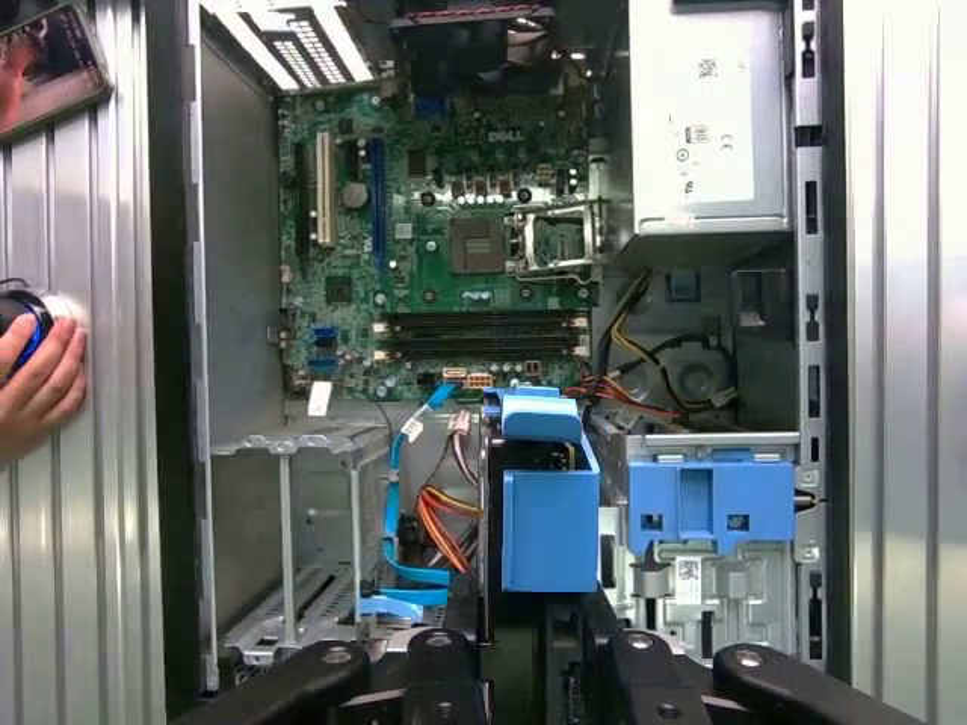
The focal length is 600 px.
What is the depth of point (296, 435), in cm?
34.6
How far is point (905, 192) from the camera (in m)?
0.45
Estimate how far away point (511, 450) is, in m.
0.13
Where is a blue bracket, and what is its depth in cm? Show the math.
Position in the image: (727, 502)
Endpoints: (629, 506), (793, 503)
Size in the image = √((793 − 629)² + (506 − 503)²) = 164 px
Actual size ≈ 8.1 cm
Depth = focal length × actual size ÷ size in the image = 600 × 8.1 ÷ 164 = 29.6 cm
